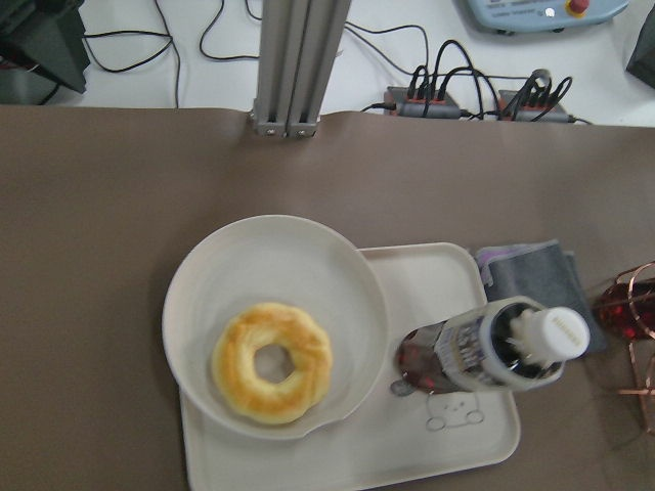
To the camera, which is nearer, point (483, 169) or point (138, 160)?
point (138, 160)

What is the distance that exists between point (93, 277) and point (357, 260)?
0.246m

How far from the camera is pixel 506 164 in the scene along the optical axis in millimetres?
580

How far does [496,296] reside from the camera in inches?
20.14

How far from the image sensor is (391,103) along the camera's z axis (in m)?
0.685

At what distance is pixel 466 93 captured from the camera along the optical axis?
74.0cm

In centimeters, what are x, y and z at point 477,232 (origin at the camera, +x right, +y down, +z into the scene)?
(16.8, -1.8, 53.7)

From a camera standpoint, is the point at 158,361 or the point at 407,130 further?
the point at 407,130

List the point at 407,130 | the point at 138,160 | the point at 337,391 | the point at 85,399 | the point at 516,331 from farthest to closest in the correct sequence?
the point at 407,130 → the point at 138,160 → the point at 337,391 → the point at 85,399 → the point at 516,331

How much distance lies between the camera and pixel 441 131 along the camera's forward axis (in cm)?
57.8

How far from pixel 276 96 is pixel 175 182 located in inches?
5.27

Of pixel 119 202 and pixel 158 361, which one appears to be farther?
pixel 119 202

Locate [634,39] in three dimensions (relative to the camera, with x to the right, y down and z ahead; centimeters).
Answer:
(56.1, -38.3, 86.6)

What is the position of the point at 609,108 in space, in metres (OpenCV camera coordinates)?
(0.470, -0.233, 0.793)

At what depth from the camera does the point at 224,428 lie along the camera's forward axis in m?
0.400

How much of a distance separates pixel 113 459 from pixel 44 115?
13.37 inches

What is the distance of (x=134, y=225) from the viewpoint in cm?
45.7

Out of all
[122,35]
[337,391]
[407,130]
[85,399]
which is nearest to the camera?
[85,399]

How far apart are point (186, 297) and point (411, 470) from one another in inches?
10.11

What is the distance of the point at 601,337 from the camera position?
1.709 ft

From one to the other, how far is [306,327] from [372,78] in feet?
1.439

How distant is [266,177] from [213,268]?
0.406 ft

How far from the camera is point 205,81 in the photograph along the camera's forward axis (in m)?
0.655
